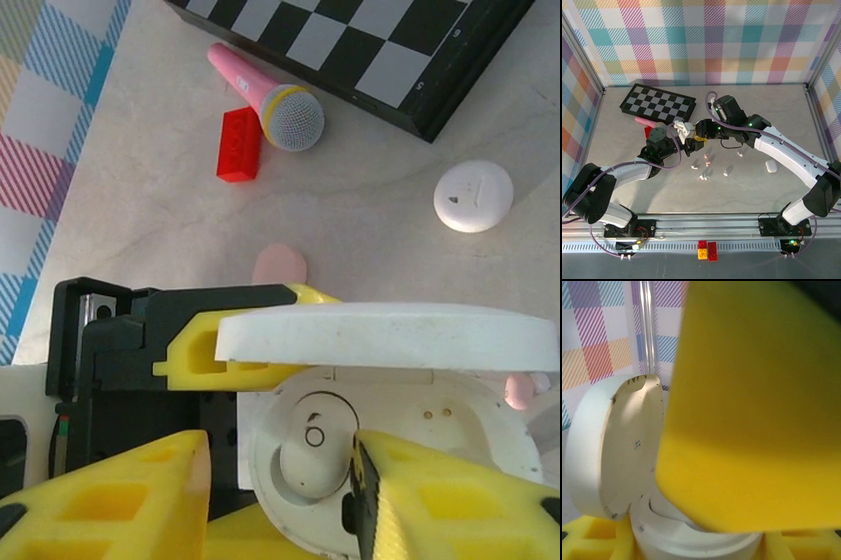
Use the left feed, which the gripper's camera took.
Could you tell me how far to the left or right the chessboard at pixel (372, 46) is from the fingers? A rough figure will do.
3 inches to the right.
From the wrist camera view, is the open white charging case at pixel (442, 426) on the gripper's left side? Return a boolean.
false
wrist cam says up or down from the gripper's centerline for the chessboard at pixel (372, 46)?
Up.
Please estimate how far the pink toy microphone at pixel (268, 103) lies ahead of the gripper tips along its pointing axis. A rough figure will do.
The pink toy microphone at pixel (268, 103) is 13 inches ahead.
